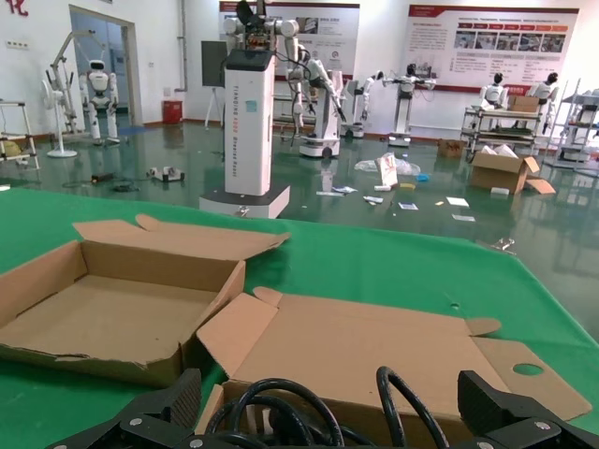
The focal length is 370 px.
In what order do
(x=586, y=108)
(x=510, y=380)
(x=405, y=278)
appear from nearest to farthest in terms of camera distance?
1. (x=510, y=380)
2. (x=405, y=278)
3. (x=586, y=108)

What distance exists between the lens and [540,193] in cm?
437.4

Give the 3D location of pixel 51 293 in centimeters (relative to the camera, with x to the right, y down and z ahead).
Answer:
(-32.2, 8.6, 46.8)

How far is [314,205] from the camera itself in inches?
136.18

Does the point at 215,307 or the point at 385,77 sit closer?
the point at 215,307

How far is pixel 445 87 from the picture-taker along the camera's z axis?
19.158 feet

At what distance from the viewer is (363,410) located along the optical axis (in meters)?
0.27

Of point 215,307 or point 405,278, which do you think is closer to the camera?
point 215,307

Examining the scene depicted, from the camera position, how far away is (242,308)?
40.7 centimetres

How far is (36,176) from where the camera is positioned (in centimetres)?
375.4

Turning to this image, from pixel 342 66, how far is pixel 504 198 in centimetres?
339.0

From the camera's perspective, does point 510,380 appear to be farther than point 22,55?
No

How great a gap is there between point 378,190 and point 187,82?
4.57m

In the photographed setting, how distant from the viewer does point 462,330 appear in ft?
1.40

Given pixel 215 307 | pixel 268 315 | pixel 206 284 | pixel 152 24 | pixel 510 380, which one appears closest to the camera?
pixel 510 380

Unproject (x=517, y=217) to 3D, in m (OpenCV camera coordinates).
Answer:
(2.062, -0.089, 3.481)

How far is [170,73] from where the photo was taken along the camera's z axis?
644.5cm

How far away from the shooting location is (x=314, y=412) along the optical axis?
0.28 metres

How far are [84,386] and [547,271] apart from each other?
2.84 m

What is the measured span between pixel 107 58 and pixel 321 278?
6.50 meters

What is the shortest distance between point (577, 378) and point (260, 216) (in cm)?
217.8

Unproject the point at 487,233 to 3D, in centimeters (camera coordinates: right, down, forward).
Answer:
(154.9, 5.6, 304.6)

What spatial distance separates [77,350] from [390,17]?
6.47 meters
